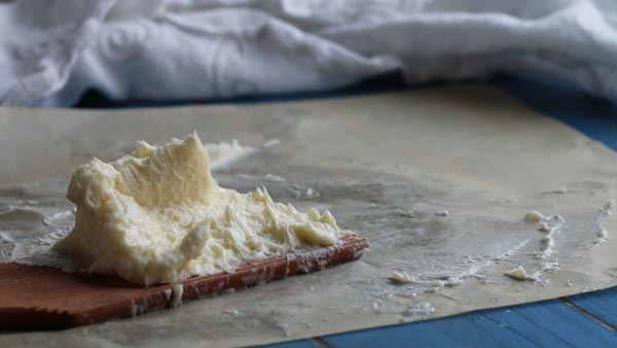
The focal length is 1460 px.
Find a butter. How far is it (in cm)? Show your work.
Position in the image: (179, 217)
Edges: (76, 209), (348, 232)
Apparent size = √((348 - 76)² + (232 - 209)²) = 273 px
Real size ≈ 10.0 cm
Distance from the camera = focal length · real size / apparent size = 1460 · 10.0 / 273 = 53.5 cm
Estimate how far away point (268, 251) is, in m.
0.54
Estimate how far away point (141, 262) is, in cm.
50.9
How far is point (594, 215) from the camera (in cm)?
60.8
